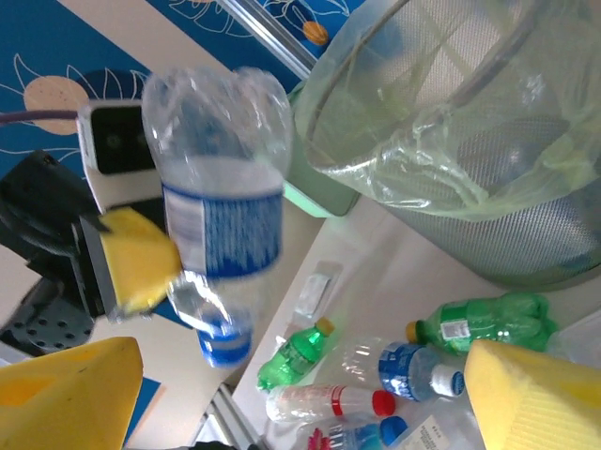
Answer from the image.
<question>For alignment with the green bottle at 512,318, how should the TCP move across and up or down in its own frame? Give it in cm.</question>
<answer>21.1 right and 17.7 down</answer>
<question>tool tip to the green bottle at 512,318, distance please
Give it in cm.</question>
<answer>35.2</answer>
